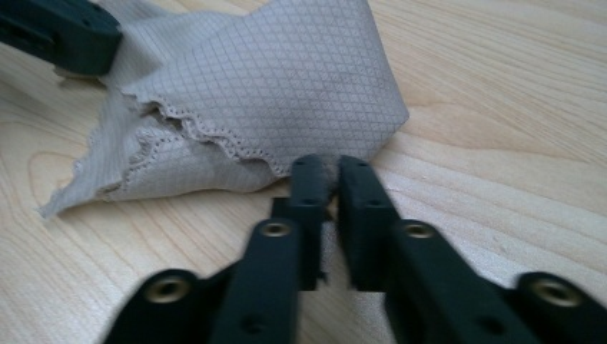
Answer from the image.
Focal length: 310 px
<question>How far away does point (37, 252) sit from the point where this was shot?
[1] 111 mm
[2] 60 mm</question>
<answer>[1]</answer>
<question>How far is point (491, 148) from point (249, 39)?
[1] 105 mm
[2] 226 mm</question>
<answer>[1]</answer>
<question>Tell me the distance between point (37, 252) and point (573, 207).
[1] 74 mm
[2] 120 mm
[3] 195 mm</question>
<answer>[3]</answer>
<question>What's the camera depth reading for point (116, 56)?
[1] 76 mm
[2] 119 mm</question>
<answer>[2]</answer>
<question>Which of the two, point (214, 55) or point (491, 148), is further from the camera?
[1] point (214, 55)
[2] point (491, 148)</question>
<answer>[2]</answer>
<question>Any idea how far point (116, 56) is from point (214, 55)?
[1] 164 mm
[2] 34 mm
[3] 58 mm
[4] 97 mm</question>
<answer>[3]</answer>
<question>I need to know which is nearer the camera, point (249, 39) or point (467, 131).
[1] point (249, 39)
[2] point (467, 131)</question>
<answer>[1]</answer>
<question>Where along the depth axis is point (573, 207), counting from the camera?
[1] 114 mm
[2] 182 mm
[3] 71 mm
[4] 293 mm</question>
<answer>[1]</answer>
